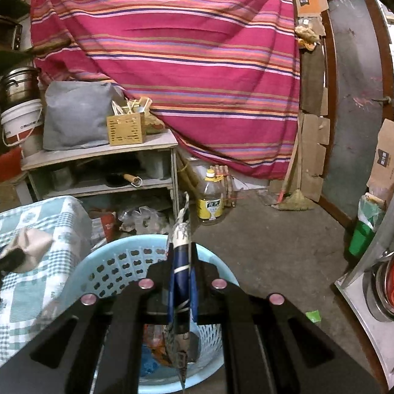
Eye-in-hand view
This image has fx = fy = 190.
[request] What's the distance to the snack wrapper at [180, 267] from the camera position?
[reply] 3.8 inches
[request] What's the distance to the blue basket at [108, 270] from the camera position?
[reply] 10.9 inches
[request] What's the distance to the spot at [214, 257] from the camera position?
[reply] 10.7 inches
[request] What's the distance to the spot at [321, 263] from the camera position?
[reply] 32.7 inches
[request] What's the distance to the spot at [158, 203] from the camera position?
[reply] 40.2 inches
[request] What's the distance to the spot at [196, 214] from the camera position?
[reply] 47.4 inches
